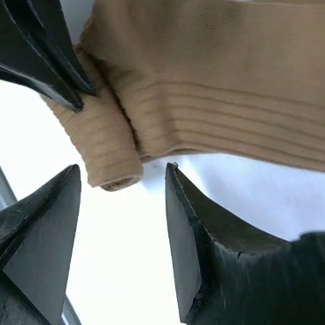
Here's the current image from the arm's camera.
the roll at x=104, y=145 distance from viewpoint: 7.2 inches
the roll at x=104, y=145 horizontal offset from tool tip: 0.4 inches left
